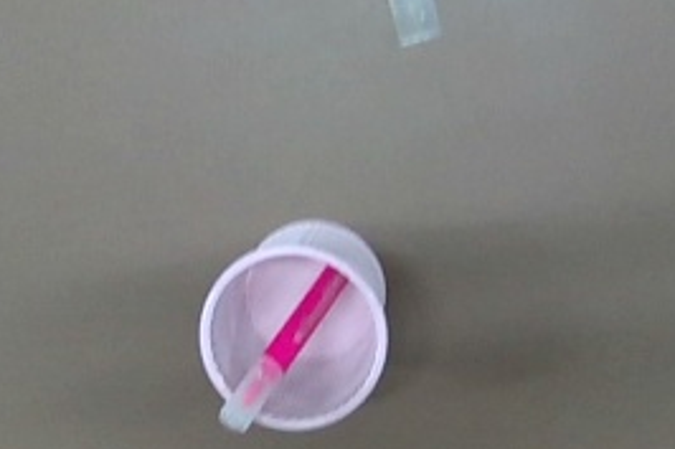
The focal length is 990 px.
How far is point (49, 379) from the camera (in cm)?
57.9
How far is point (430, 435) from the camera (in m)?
0.562
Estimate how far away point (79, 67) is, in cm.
56.1
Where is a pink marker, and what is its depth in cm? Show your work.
Location: (237, 417)
Edges: (228, 428), (336, 271)
Size in the image = √((336 − 228)² + (428 − 271)²) = 191 px
True size ≈ 9.5 cm
Distance = focal length × true size ÷ size in the image = 990 × 9.5 ÷ 191 = 49.2 cm
